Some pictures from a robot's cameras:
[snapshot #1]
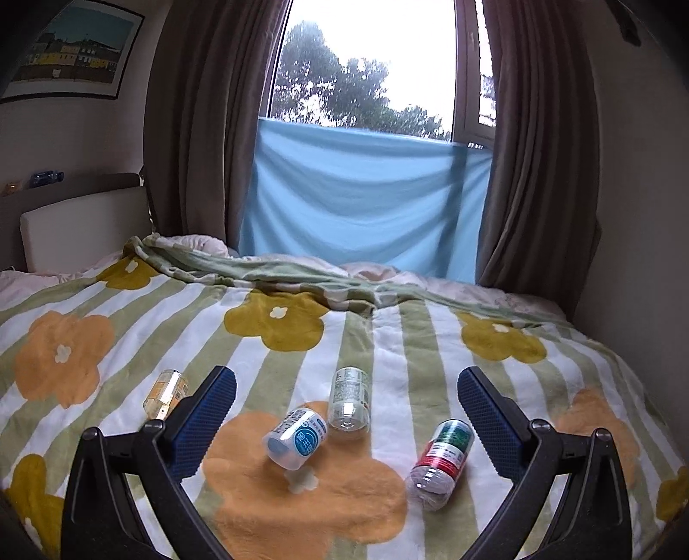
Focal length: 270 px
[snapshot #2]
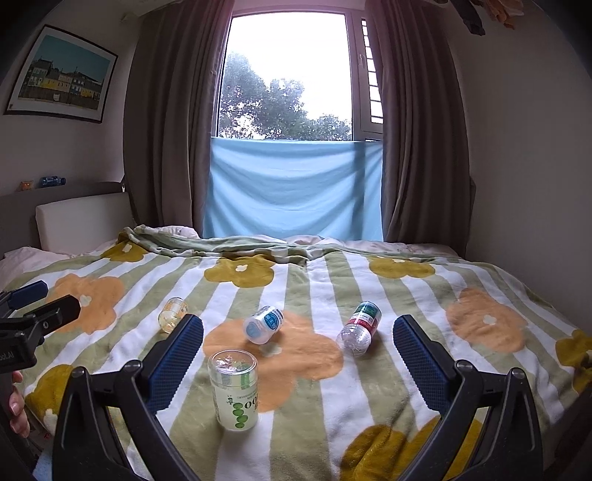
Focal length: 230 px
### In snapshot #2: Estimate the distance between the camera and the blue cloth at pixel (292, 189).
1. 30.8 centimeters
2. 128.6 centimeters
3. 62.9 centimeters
2

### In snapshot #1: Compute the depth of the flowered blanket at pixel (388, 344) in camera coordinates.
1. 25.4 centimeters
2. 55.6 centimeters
2

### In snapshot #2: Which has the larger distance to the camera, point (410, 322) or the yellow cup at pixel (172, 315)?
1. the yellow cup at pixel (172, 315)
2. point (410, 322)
1

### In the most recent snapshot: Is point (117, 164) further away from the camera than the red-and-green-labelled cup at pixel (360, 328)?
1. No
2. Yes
2

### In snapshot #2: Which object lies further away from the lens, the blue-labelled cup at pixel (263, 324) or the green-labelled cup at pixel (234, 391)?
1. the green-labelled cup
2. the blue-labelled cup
2

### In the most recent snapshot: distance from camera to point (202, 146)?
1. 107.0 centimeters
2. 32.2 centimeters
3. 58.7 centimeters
1

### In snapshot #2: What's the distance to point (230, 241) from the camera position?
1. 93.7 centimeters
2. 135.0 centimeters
1

